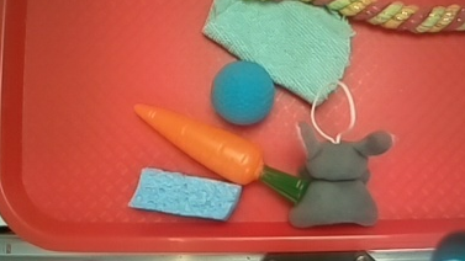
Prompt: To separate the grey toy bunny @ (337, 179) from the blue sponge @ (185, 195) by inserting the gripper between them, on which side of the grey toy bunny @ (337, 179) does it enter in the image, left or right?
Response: left

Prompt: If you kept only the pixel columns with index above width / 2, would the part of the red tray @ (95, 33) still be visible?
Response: no

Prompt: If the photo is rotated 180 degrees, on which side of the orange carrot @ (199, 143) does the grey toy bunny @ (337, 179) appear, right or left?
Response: left

